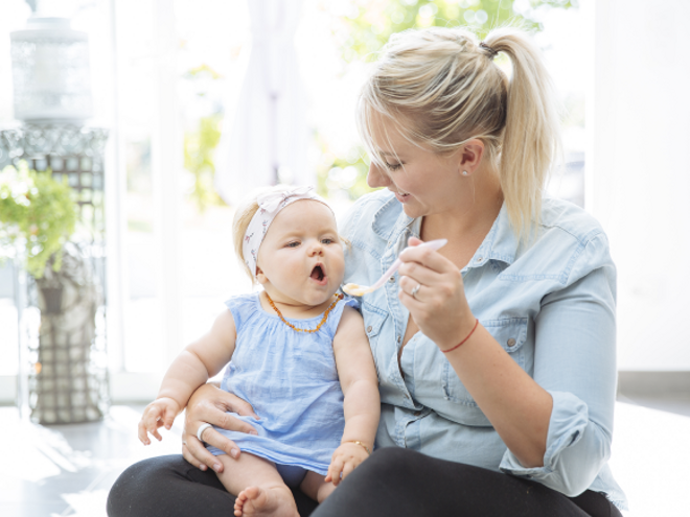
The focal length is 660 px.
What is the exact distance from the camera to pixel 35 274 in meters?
2.95

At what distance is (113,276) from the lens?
3.55 m

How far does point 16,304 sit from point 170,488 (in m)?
2.26

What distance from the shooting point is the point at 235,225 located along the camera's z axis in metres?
1.56

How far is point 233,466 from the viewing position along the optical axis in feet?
4.11

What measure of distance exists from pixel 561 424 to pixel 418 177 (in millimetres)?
546

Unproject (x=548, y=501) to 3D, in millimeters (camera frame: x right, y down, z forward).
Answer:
(318, 381, 1038)

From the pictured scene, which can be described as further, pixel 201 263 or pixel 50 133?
pixel 201 263

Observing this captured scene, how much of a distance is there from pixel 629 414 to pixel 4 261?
116 inches

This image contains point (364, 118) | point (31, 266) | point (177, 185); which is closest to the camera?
point (364, 118)

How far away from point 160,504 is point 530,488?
628 mm

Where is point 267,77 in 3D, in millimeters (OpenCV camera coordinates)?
(-388, -902, 3305)

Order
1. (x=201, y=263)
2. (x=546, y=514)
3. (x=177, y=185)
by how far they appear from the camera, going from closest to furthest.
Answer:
(x=546, y=514), (x=177, y=185), (x=201, y=263)

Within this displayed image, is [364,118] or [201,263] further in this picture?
[201,263]

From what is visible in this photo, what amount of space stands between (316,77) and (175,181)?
7.34 feet

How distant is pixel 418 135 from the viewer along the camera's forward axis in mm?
1279

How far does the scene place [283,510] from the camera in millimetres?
1168

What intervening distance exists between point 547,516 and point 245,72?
2733mm

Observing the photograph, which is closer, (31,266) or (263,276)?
(263,276)

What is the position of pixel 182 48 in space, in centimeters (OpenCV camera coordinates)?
(-109, -141, 443)

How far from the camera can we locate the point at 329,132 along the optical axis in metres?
7.19

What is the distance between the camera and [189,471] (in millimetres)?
1274

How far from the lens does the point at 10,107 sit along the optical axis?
3.46 metres
